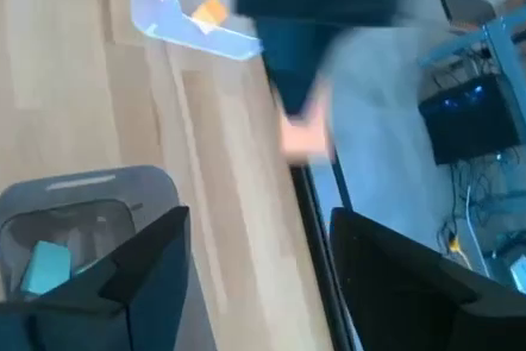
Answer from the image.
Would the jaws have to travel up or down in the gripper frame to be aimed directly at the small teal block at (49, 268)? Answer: down
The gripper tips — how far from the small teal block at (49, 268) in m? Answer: 0.259 m
